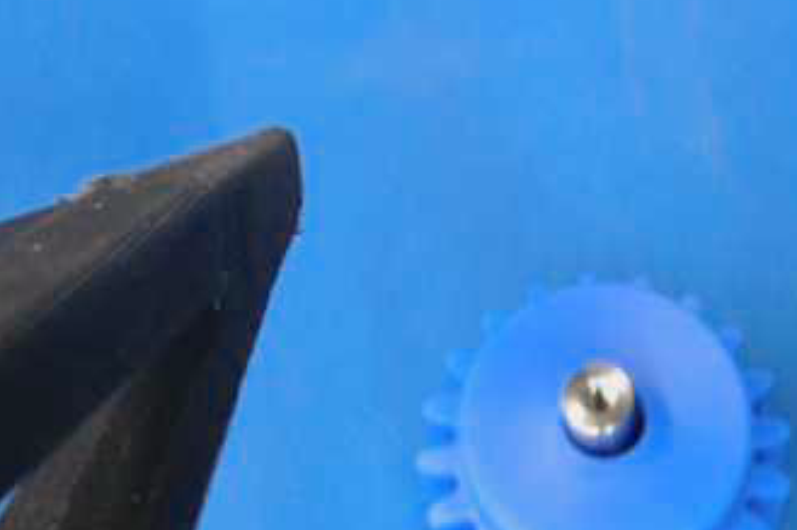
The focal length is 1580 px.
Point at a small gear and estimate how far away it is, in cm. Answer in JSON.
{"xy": [599, 465], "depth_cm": 25.1}
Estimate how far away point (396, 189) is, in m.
0.33
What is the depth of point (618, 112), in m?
0.33
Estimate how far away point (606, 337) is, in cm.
26.3
